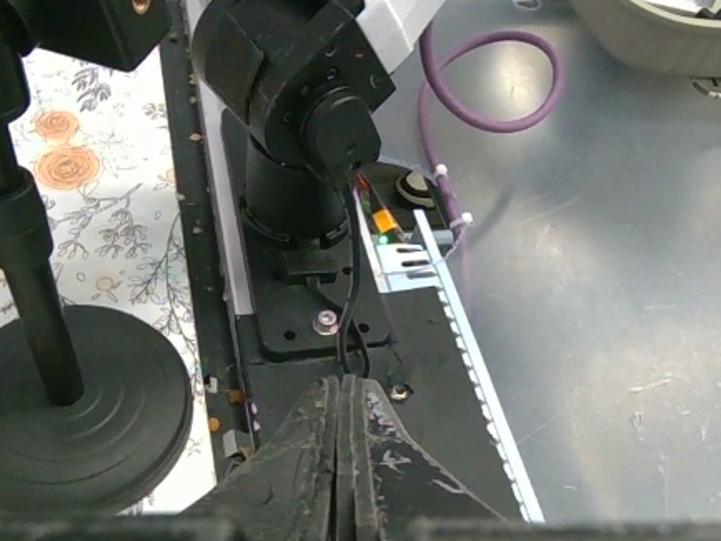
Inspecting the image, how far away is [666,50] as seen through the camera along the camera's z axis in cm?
57.7

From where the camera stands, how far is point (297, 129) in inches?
12.82

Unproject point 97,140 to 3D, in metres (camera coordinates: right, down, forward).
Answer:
(-0.169, -0.083, 0.462)

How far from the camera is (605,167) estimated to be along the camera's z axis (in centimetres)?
51.9

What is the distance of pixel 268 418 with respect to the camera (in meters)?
0.35

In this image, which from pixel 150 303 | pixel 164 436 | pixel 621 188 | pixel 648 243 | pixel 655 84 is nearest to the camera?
pixel 164 436

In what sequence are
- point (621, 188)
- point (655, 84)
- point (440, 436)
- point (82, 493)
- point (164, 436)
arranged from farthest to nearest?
point (655, 84)
point (621, 188)
point (440, 436)
point (164, 436)
point (82, 493)

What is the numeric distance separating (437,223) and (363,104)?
5.70 inches

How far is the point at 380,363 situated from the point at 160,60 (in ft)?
0.98

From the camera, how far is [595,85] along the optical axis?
58.4 centimetres

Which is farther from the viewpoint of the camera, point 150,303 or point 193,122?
point 193,122

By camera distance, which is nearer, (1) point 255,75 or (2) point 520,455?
(1) point 255,75

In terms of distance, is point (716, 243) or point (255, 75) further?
point (716, 243)

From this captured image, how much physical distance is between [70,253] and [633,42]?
1.499 ft

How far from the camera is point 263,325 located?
37.8 centimetres

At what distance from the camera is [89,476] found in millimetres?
308

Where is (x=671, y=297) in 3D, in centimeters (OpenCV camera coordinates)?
(19.5, 1.7, 44.7)

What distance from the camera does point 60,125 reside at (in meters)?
0.47

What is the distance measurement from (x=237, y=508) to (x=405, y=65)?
1.706 feet

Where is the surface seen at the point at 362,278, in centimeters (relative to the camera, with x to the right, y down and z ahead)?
(0.1, 0.5, 40.8)

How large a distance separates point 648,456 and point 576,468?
1.66 inches

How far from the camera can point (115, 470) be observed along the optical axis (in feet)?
1.03

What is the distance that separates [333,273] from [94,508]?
0.564 ft
